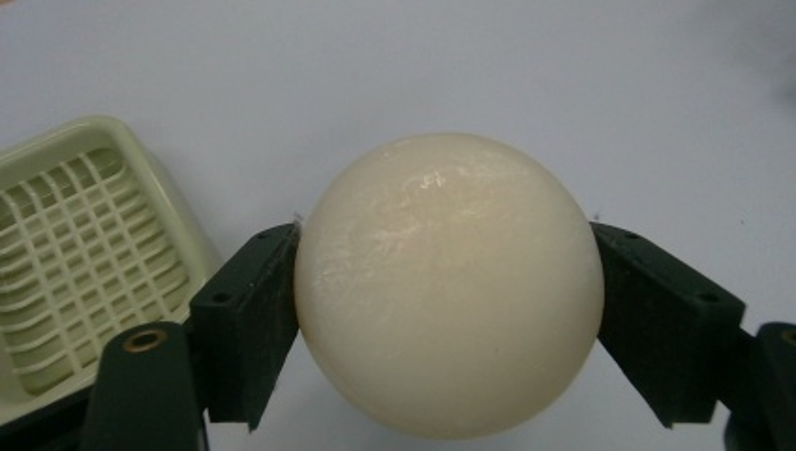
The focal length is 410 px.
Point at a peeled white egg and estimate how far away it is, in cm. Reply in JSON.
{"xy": [449, 269], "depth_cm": 7.6}
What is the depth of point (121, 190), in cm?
18.9
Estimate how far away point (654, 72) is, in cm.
25.6
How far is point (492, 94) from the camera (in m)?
0.244
